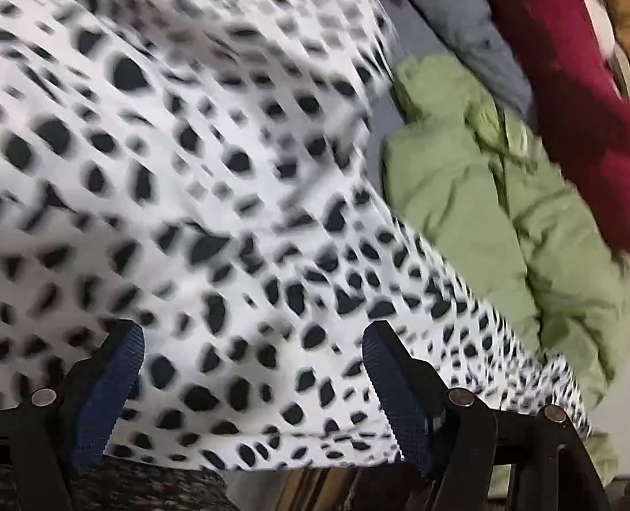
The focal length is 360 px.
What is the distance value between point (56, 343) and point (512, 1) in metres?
0.698

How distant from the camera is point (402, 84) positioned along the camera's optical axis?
0.291 metres

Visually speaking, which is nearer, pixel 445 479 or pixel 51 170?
pixel 445 479

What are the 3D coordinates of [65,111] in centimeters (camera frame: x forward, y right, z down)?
(10.4, -9.4, -5.5)

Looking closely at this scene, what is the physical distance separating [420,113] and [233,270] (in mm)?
235

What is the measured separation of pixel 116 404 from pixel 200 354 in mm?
56

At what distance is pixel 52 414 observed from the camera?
0.186 feet

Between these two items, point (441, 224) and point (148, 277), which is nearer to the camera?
point (148, 277)

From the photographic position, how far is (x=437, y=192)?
11.24 inches

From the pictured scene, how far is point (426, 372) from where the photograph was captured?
9.0cm

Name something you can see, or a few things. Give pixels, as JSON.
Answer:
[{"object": "dark red fleece", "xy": [569, 85]}]

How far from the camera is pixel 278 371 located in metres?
0.153

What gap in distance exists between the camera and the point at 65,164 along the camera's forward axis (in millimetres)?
104

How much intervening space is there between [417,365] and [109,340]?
8.7 centimetres

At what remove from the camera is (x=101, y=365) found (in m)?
0.077

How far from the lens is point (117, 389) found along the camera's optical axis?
0.271ft

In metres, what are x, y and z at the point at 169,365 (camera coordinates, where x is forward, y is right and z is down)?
(0.129, -0.056, 0.045)
